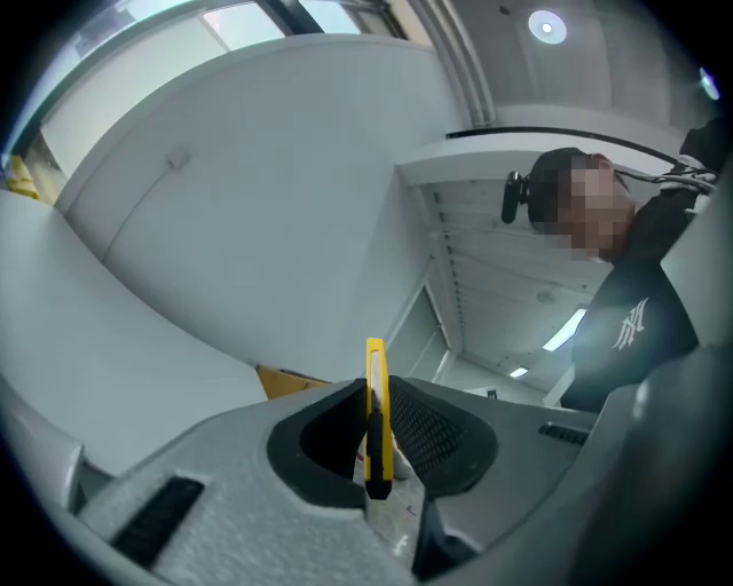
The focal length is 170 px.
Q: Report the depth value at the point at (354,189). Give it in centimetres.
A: 108
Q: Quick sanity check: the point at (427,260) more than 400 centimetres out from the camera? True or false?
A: false
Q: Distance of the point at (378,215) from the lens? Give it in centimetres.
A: 130
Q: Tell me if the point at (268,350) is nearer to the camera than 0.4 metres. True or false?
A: false
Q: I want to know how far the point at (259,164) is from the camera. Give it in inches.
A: 26
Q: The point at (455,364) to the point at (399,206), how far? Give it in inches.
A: 198
